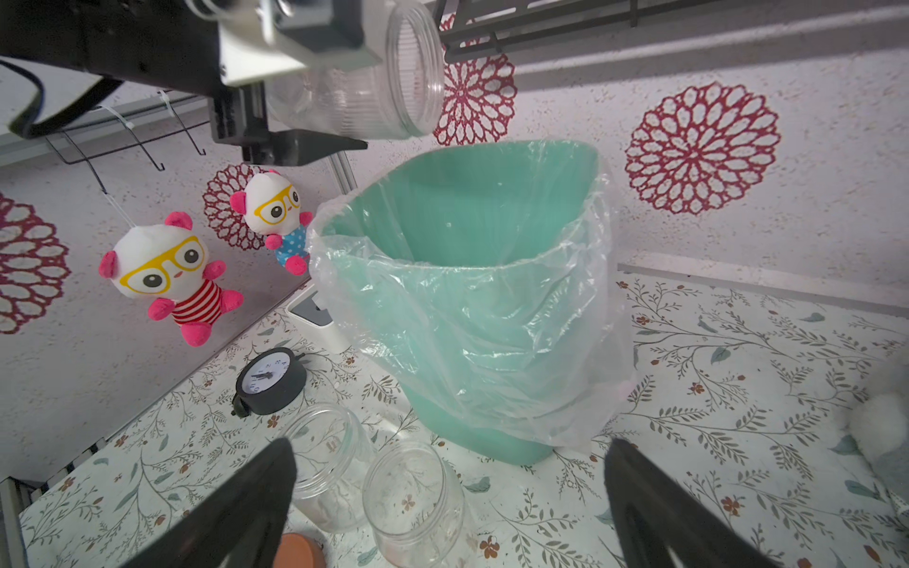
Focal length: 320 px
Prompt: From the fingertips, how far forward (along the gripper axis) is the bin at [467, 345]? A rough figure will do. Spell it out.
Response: Ninety-eight millimetres.

